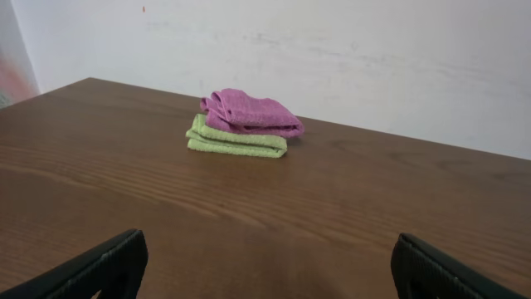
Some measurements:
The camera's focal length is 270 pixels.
Input: Determine whether the purple towel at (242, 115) is within 70 cm of the end-effector fingertips. True or false?
Output: true
Input: Left or right of the gripper: the cloth at (212, 140)?
Output: left
